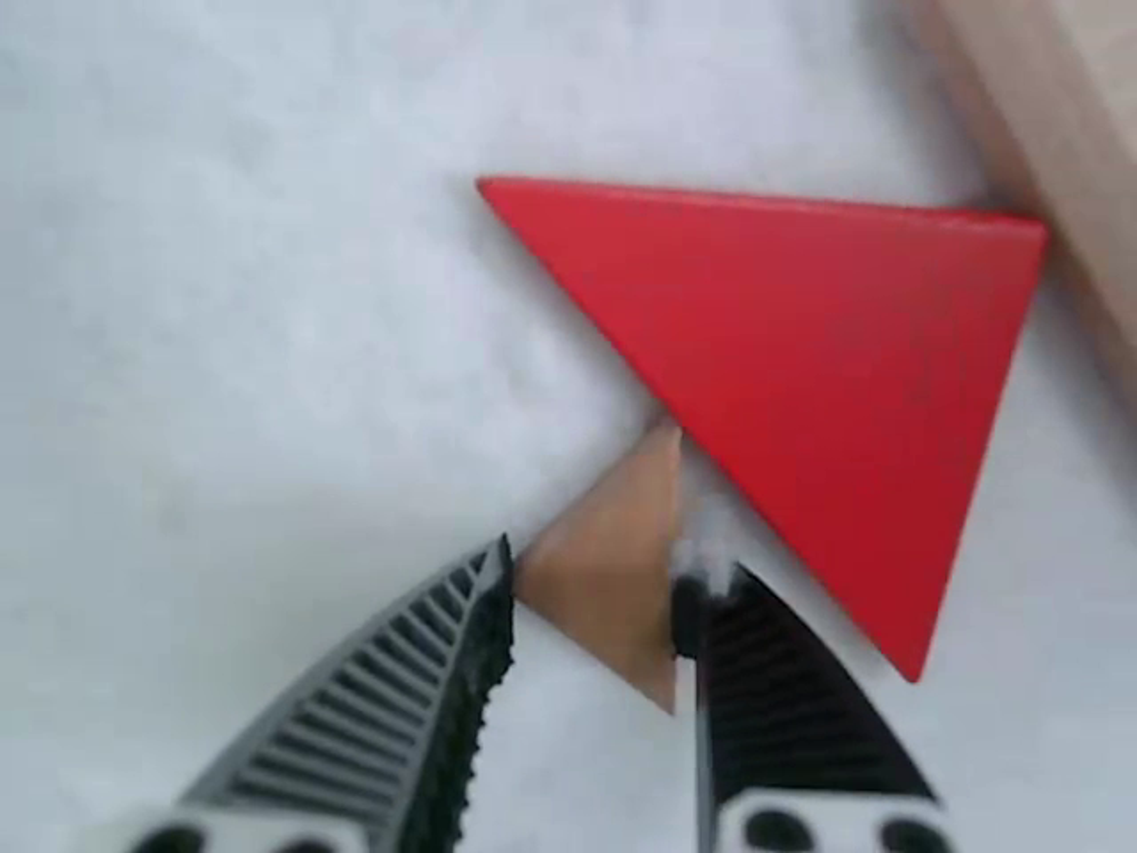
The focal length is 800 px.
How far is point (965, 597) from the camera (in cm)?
12.2
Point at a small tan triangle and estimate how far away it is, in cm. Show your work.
Pixel: (594, 573)
Edge pixels: (521, 561), (667, 567)
Apparent size = sqrt((667 - 521)**2 + (567 - 561)**2) = 146 px
Real size ~ 2.1 cm
Depth = focal length * real size / apparent size = 800 * 2.1 / 146 = 11.5 cm
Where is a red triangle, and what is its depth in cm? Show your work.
Pixel: (826, 342)
Edge pixels: (693, 434), (946, 211)
Apparent size = sqrt((946 - 693)**2 + (434 - 211)**2) = 337 px
Real size ~ 4.0 cm
Depth = focal length * real size / apparent size = 800 * 4.0 / 337 = 9.5 cm
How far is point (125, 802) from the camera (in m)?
0.14
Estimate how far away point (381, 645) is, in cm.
9.9
